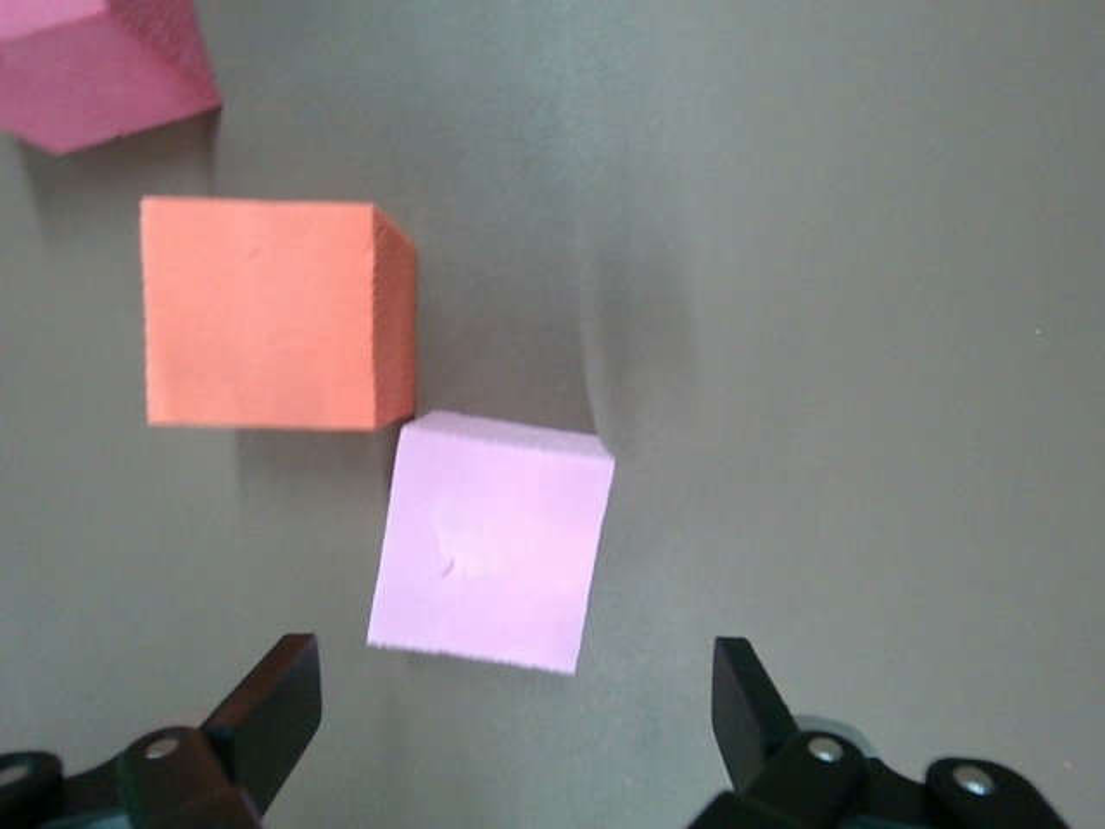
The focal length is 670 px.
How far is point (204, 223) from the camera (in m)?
0.175
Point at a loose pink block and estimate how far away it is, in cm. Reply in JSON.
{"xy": [492, 539], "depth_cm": 18.5}
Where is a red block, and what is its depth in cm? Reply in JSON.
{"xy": [87, 71], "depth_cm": 19.0}
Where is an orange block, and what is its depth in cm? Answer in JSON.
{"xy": [259, 337], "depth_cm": 17.8}
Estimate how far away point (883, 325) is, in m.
0.241
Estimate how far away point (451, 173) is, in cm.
23.3
